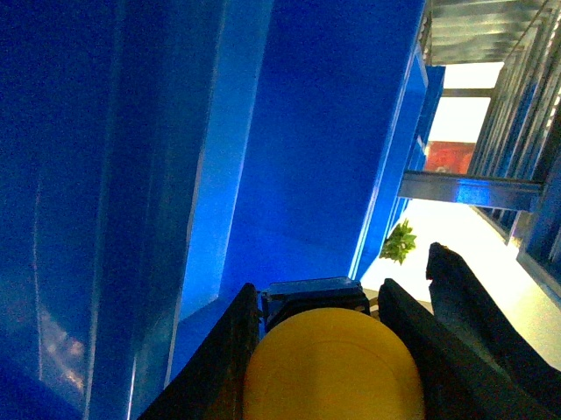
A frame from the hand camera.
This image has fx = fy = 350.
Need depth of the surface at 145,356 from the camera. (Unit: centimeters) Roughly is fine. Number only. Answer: 8
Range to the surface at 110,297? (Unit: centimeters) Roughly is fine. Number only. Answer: 8
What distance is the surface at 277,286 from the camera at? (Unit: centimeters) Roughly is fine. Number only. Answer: 10
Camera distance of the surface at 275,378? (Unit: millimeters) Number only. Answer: 69
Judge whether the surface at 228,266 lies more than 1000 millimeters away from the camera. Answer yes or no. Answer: No
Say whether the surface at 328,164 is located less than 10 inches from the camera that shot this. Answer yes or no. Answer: No
